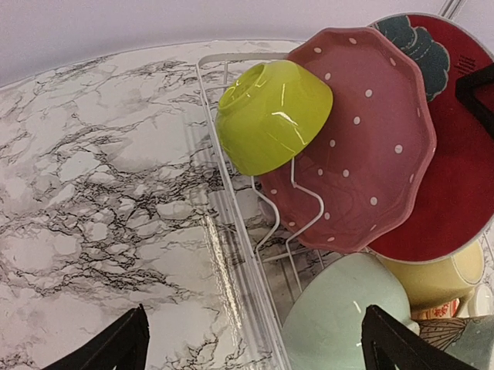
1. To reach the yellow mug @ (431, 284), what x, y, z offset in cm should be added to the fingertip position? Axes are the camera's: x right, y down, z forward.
(15.3, 2.8, 8.5)
